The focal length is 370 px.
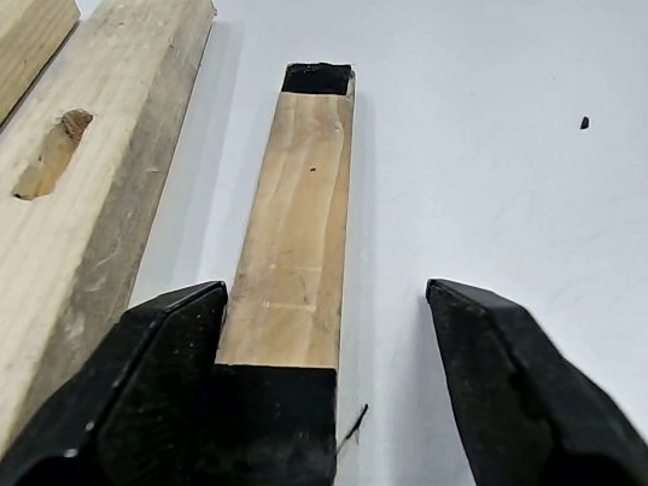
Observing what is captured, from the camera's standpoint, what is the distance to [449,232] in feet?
0.35

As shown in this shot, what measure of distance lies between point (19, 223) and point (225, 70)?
0.10 meters

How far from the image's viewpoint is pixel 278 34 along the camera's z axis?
0.16 meters

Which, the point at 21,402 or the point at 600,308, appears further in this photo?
the point at 600,308

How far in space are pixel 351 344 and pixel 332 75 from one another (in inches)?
3.82

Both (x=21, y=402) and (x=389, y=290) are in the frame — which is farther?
(x=389, y=290)

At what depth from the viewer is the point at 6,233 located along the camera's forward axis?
0.296 feet

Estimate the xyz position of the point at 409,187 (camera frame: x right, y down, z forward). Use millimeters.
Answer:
(27, -17, 117)

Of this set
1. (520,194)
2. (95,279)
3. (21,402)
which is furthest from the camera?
(520,194)

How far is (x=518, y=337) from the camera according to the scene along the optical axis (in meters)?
0.06

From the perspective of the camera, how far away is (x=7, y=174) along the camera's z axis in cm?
10.2

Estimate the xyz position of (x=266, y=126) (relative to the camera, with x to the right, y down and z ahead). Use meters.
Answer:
(-0.021, -0.042, 0.136)

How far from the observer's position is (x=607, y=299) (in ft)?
0.31

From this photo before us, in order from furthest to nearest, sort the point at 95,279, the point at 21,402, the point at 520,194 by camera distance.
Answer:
the point at 520,194
the point at 95,279
the point at 21,402

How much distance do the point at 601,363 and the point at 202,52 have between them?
17.6 centimetres

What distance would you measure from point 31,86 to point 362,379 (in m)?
0.17

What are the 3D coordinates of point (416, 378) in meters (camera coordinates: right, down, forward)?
(0.022, 0.033, 0.086)

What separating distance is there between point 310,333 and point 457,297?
0.03 metres

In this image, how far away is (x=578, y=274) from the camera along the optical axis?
98mm

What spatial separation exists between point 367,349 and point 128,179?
81 millimetres

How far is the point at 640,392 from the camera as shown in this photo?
0.268 ft

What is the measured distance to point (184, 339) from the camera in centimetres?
7.4

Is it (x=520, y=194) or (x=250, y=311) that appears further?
(x=520, y=194)
